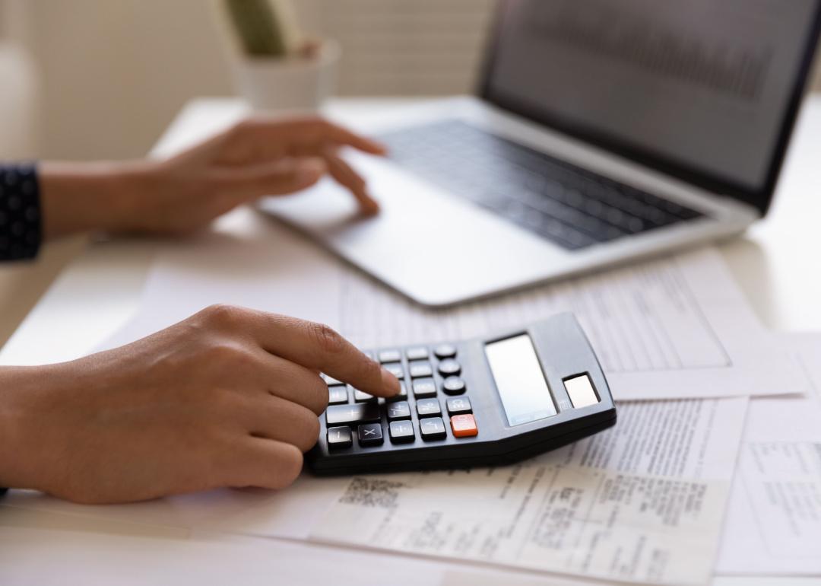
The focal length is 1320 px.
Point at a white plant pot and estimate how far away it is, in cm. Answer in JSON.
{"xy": [288, 80], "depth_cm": 99.4}
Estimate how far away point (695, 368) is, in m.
0.67
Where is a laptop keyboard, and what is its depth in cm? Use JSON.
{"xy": [530, 184], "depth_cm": 87.1}
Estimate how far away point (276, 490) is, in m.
0.61
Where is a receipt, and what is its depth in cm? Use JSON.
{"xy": [571, 501], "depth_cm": 59.4}
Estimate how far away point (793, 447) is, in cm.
61.9
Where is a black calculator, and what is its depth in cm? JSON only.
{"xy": [469, 404], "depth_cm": 62.9}
